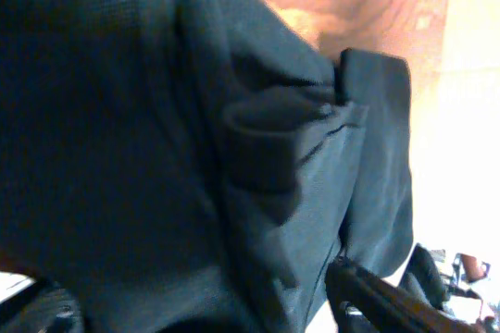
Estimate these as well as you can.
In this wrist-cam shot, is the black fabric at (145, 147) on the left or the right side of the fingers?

Left.

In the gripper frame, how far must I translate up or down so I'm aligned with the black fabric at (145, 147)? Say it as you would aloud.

Up three centimetres.

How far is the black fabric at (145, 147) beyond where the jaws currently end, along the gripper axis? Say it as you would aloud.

Four centimetres.

